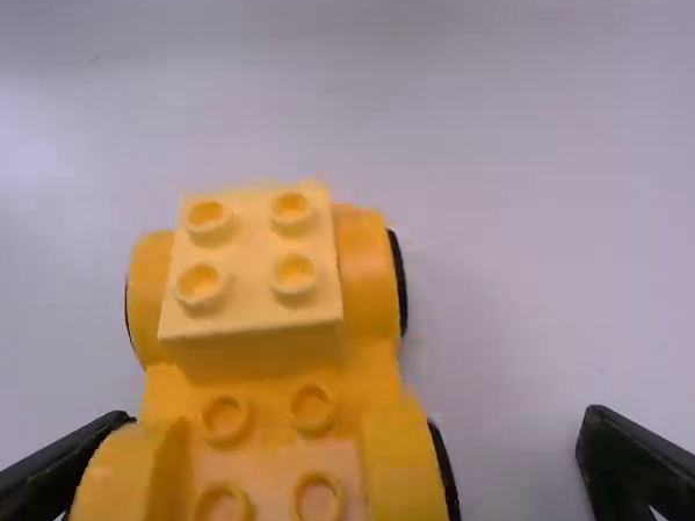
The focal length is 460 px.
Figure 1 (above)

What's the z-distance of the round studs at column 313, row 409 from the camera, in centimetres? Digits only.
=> 8.6
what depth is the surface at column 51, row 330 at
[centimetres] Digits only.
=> 12.5
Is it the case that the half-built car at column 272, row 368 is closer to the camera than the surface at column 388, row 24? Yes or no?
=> yes
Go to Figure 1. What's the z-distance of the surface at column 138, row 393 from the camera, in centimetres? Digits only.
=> 11.2
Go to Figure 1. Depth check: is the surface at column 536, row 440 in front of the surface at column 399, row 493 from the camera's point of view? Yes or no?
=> no
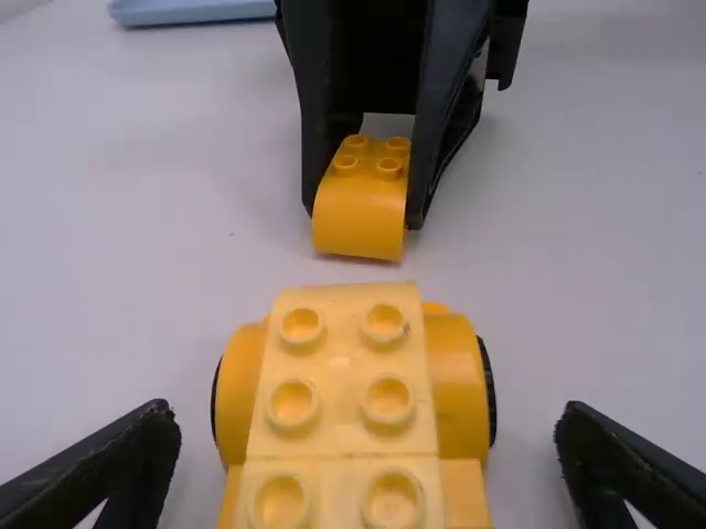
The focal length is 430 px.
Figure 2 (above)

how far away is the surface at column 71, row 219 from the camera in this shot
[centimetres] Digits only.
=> 19.1
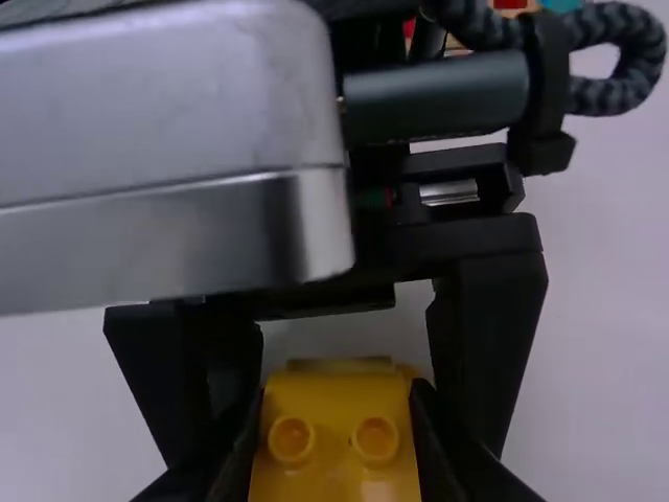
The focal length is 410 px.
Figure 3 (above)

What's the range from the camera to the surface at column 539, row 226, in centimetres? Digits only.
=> 18.9
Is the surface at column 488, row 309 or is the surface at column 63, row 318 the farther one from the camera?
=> surface at column 63, row 318
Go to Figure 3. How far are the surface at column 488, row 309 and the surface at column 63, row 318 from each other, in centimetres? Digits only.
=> 18.4
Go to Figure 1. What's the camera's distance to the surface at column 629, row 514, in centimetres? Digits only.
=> 7.9
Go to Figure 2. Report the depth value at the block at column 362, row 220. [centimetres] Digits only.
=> 14.8
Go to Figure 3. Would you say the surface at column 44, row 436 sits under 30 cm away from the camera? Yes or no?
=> yes
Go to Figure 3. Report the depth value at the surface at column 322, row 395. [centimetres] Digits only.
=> 9.0
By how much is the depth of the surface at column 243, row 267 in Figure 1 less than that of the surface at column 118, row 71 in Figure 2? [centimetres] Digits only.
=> 23.5
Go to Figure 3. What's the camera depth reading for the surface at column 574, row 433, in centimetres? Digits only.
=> 12.7
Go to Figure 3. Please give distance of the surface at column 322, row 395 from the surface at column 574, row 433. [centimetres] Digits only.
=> 9.0
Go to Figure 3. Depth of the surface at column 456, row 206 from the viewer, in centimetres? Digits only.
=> 10.2
